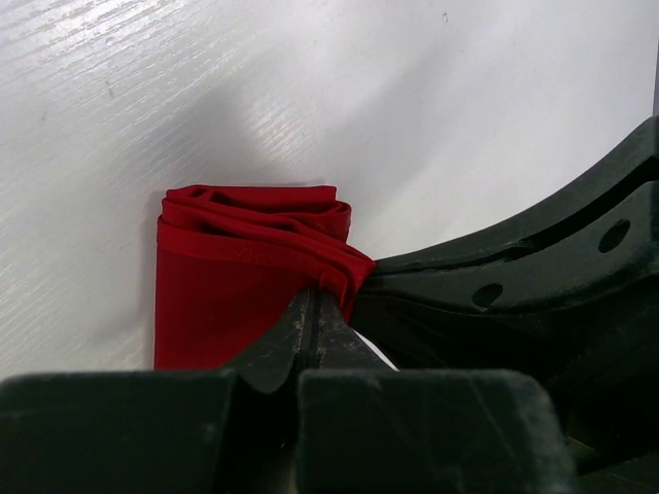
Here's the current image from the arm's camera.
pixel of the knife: no knife visible
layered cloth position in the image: column 247, row 268
